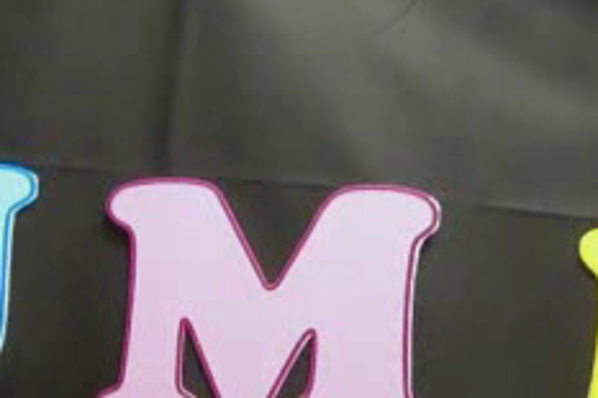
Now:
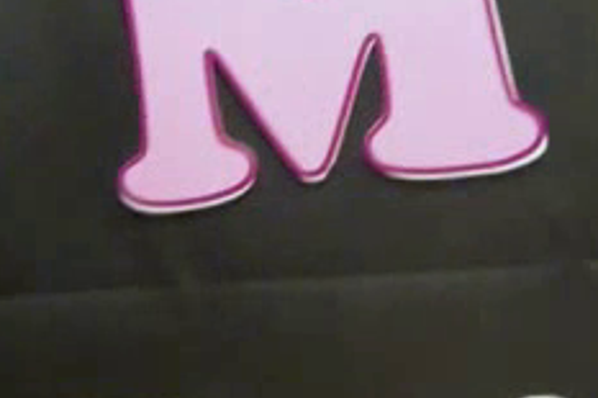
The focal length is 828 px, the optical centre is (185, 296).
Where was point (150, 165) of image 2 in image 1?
[121, 396]
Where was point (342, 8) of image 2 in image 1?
[292, 305]
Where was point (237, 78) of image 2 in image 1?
[201, 344]
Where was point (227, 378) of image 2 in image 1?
out of view
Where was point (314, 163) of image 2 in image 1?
out of view
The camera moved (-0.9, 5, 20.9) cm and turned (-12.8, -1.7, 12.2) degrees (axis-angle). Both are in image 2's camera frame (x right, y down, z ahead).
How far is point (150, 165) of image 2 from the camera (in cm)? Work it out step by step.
Match in image 1: (121, 396)
Lens distortion: too large to triangulate
Depth by eye ≈ 66.0 cm
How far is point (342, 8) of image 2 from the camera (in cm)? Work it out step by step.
Match in image 1: (292, 305)
Lens distortion: too large to triangulate
Depth by eye ≈ 61.5 cm
